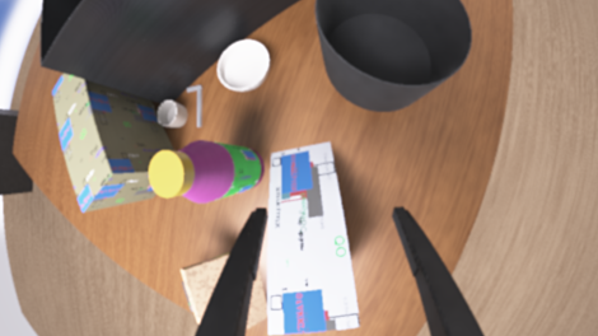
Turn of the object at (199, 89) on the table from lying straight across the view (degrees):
86
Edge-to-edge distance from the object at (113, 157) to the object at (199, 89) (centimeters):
5
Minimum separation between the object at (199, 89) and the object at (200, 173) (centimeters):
5
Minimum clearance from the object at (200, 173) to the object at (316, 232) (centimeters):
1
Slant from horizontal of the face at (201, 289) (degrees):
56
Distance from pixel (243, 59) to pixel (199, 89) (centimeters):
7
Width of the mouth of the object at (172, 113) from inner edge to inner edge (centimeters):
3
